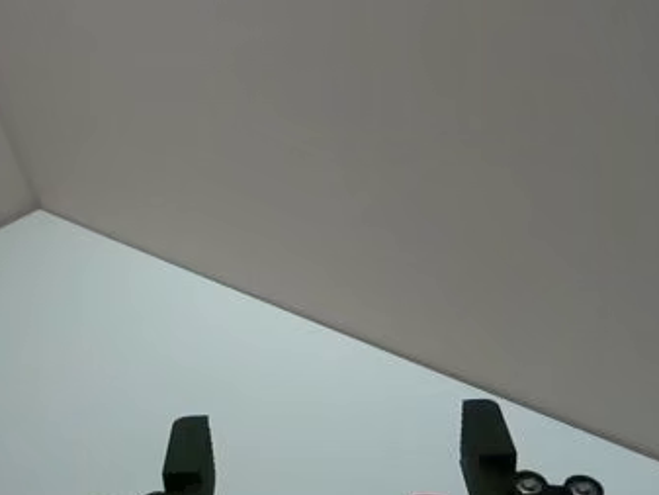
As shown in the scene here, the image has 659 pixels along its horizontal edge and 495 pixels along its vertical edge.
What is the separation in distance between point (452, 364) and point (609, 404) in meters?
0.106

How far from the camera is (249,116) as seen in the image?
52.2 centimetres

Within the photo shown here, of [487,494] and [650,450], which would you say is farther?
[650,450]

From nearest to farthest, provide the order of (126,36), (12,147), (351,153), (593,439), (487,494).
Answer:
1. (487,494)
2. (593,439)
3. (351,153)
4. (126,36)
5. (12,147)

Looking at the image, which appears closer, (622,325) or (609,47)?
(609,47)

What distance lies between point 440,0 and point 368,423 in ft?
0.834

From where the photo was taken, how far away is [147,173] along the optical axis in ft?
2.194

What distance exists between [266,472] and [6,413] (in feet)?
0.723

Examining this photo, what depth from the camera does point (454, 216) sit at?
1.420 feet

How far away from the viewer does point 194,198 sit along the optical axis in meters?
0.633

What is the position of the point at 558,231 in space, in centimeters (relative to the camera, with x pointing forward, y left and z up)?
(38.5, -11.4, 0.8)

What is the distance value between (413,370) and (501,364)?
0.068m

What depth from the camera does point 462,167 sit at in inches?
16.09

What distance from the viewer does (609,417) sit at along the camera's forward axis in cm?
42.3

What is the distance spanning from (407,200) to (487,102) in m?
0.096

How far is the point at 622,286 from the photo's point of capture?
1.224ft

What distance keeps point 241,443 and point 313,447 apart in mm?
49

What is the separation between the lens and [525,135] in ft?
1.207

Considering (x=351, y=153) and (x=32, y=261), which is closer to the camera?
(x=351, y=153)

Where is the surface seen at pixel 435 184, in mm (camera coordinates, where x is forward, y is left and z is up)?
(430, -59, 35)

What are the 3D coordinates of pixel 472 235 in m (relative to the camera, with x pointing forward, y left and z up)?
(0.431, -0.079, 0.007)

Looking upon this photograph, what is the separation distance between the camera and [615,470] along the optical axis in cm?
40.8

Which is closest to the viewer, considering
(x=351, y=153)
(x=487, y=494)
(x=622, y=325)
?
(x=487, y=494)
